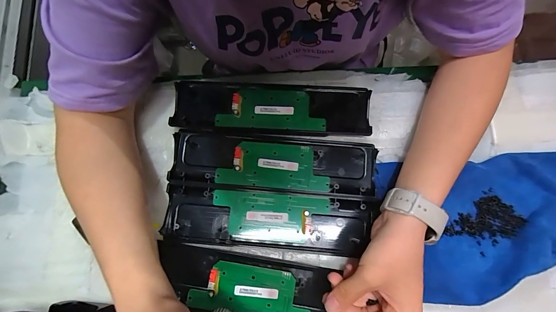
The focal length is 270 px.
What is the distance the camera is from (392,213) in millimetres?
259

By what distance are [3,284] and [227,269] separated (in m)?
0.263

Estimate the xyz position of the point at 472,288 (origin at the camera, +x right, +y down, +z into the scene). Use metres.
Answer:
(0.220, 0.150, 0.307)

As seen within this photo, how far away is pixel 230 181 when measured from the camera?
32.9cm

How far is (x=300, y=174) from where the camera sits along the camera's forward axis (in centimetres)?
33.1

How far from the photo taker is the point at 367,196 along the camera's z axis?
1.036ft

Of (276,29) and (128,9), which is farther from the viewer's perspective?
(276,29)

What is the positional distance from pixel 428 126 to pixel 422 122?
16 millimetres

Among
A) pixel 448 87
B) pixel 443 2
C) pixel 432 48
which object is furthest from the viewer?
pixel 432 48

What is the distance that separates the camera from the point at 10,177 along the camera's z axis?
1.123 ft

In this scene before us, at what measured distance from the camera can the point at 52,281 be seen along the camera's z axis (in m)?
0.321

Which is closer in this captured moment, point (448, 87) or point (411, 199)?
point (411, 199)

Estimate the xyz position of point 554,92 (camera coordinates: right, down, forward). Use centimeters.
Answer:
(35.7, -8.2, 35.0)

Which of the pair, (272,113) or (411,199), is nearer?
(411,199)

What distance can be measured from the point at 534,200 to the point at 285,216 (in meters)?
0.298

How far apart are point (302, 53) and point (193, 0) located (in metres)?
0.133

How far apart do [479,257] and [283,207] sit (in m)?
0.234

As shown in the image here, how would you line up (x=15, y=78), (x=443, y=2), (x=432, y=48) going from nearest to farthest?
(x=443, y=2) → (x=15, y=78) → (x=432, y=48)

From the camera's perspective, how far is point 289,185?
33.0 cm

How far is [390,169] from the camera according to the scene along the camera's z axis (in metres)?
0.334

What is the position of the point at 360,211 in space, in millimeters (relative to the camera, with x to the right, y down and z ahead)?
(100, 67, 328)

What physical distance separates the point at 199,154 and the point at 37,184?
8.12 inches

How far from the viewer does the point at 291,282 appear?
1.007 ft
